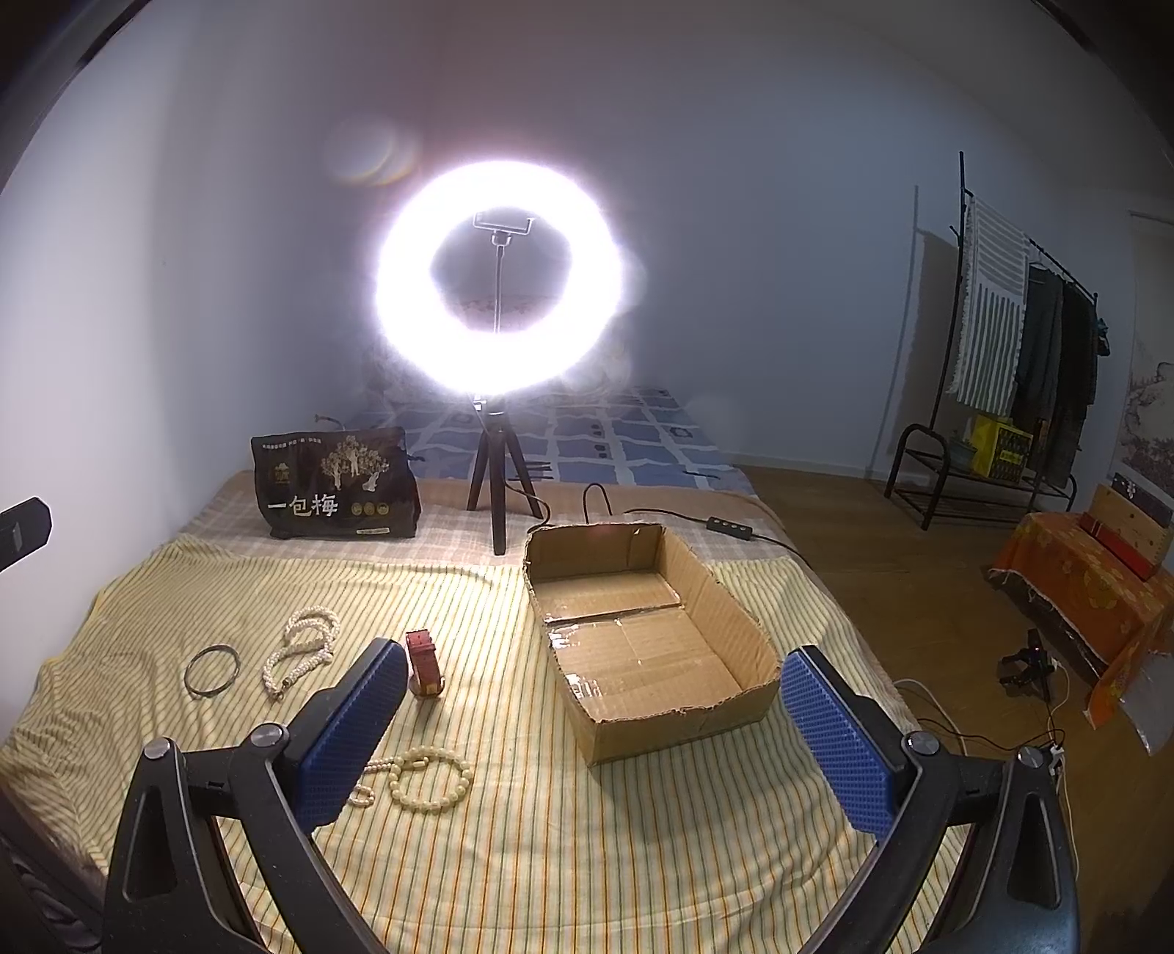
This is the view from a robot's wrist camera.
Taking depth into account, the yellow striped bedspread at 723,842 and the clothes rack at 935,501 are 71.5 inches apart.
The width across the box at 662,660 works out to 7.2 inches.
